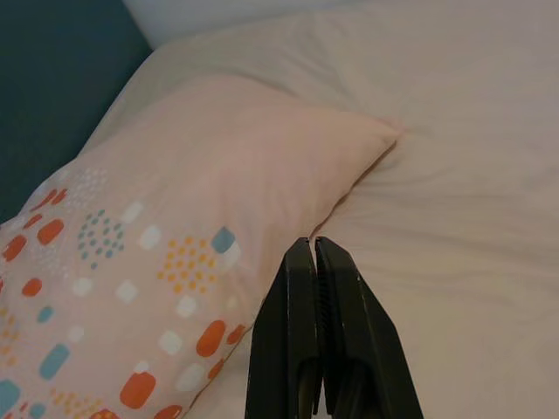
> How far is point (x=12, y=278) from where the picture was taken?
348 millimeters.
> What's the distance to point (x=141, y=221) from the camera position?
353 millimeters.
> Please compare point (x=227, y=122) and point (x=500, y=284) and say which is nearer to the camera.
Point (x=500, y=284).
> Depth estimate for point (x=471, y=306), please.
343 millimeters.
